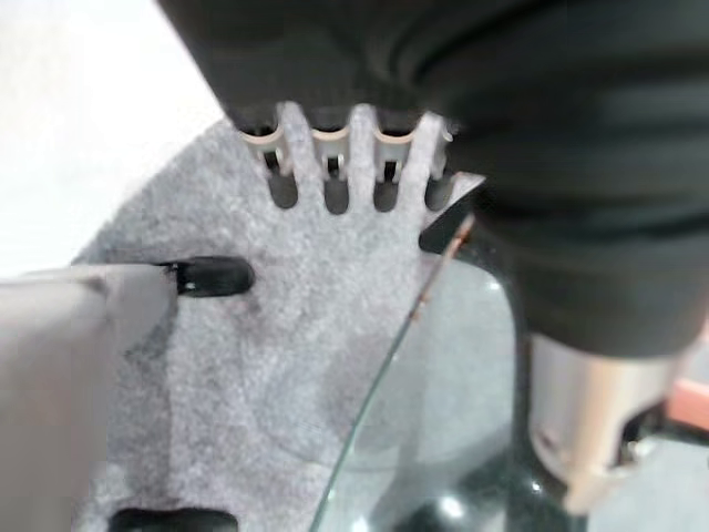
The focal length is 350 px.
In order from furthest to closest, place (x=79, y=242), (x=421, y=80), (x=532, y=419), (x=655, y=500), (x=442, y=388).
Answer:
(x=79, y=242) > (x=655, y=500) > (x=442, y=388) > (x=532, y=419) > (x=421, y=80)

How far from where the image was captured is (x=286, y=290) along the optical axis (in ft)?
2.085

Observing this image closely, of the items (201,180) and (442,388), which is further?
(201,180)

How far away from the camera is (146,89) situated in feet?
1.897

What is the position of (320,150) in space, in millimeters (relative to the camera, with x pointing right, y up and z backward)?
(-15, 51, -129)

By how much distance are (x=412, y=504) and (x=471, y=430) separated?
0.262 feet

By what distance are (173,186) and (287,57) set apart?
2.029 ft

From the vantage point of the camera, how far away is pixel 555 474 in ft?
0.471

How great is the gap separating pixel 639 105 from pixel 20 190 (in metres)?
0.765

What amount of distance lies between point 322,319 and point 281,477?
0.977 ft

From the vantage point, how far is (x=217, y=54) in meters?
0.066

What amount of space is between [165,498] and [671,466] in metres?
0.728

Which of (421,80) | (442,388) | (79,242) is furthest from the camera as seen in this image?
(79,242)

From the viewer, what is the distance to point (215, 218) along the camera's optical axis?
1.984ft

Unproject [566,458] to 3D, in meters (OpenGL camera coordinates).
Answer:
(0.080, -0.066, -0.135)

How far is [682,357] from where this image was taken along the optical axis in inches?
3.87

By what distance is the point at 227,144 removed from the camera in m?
0.608

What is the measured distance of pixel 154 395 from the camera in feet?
1.923

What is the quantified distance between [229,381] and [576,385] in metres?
0.600

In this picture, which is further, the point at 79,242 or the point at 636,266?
the point at 79,242

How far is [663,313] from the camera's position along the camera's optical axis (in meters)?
0.085

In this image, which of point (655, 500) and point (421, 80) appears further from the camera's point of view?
point (655, 500)

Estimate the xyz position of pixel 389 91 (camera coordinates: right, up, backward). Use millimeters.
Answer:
(6, 39, -70)
